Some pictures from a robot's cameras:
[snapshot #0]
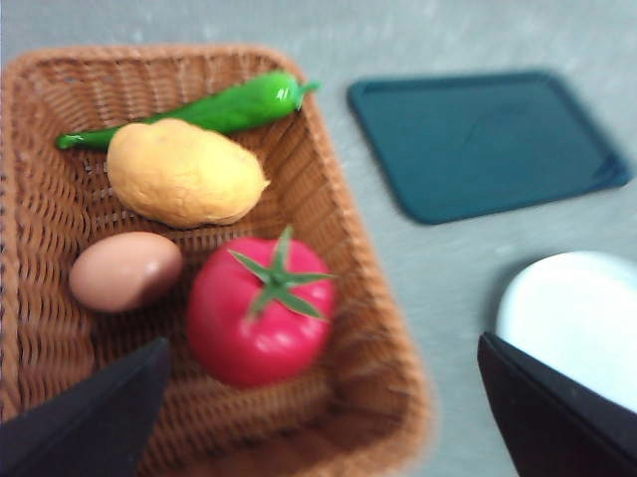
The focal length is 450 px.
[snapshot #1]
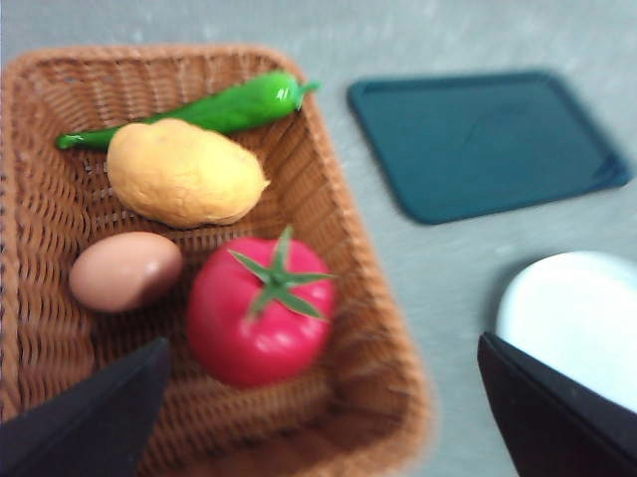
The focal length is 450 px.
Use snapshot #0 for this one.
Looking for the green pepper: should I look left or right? Left
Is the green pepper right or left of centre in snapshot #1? Left
